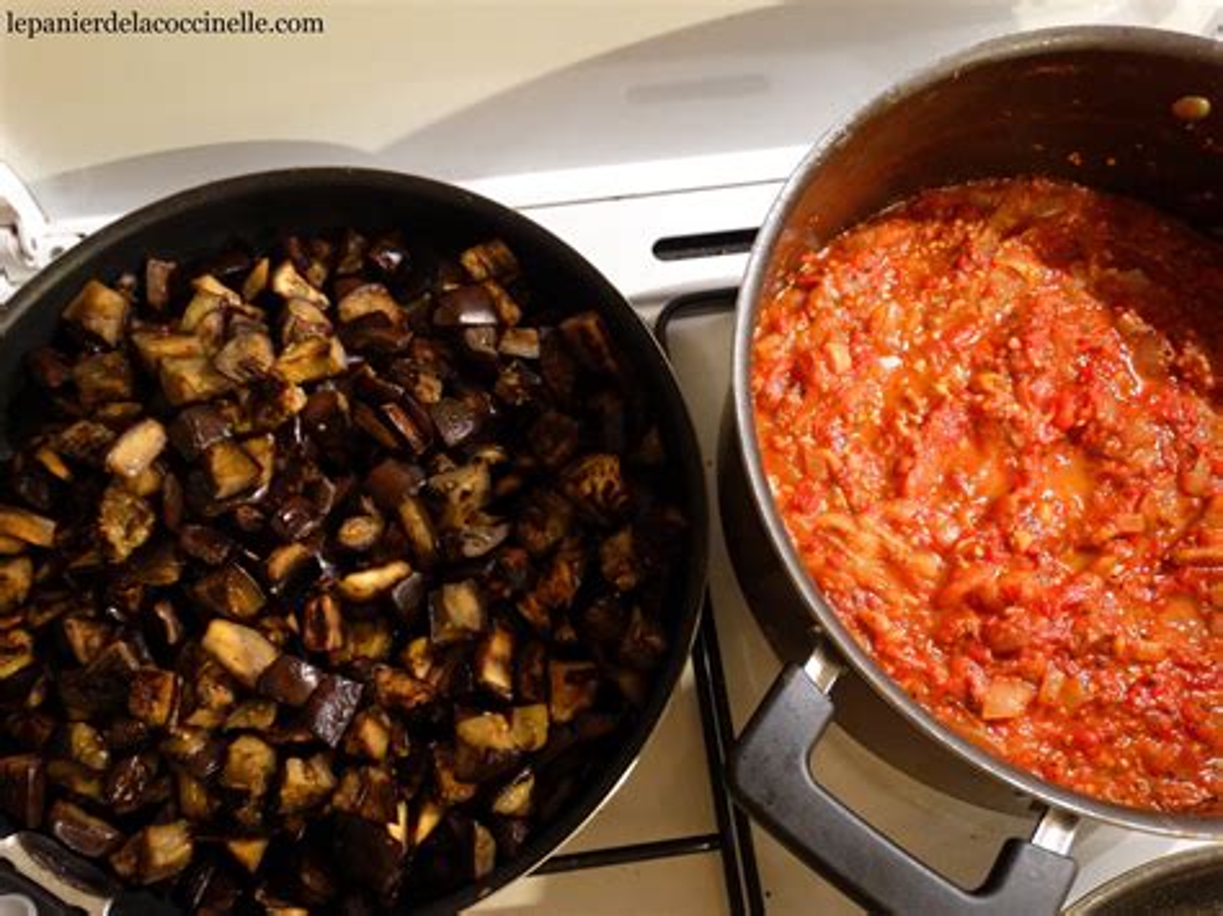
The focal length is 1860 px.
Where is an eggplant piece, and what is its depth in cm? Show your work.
Pixel: (367, 855)
Edge pixels: (339, 814), (393, 896)
Span in the image = sqrt((393 - 339)^2 + (896 - 814)^2) = 98 px
Real span: about 3.0 cm
Distance from the camera = focal length * real span / span in the image = 1860 * 3.0 / 98 = 56.9 cm
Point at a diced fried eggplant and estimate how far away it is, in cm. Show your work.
Pixel: (156, 852)
Edge pixels: (117, 870), (189, 837)
Span in the image = sqrt((189 - 117)^2 + (870 - 837)^2) = 79 px
Real span: about 2.5 cm
Distance from the camera = focal length * real span / span in the image = 1860 * 2.5 / 79 = 58.9 cm
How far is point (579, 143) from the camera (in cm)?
70.5
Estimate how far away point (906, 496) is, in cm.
63.3
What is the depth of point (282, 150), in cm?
68.9
